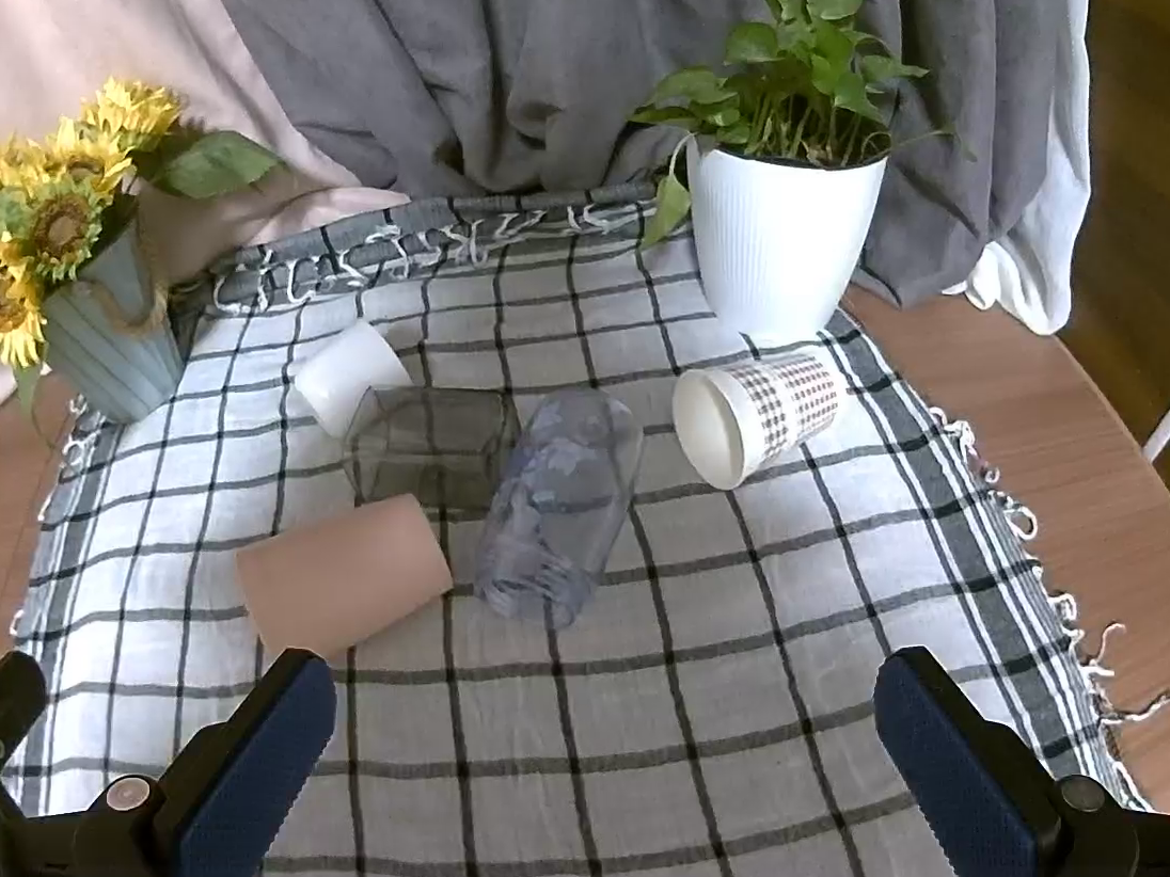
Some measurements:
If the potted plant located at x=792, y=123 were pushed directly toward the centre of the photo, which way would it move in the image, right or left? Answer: Left.
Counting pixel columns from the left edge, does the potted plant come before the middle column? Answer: No.
